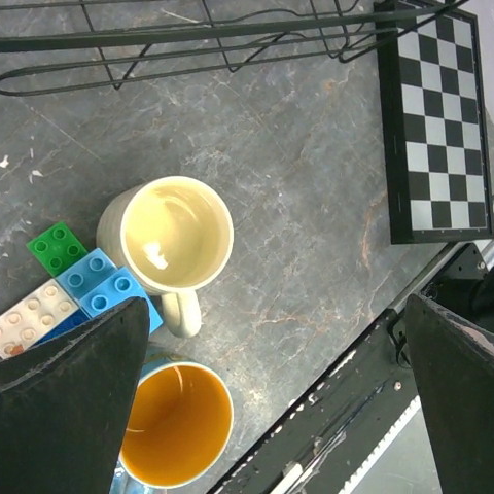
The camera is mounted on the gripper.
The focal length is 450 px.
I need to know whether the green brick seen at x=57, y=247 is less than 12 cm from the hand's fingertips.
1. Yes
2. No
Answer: 2.
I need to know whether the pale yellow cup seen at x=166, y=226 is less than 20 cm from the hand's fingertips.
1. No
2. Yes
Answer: 1.
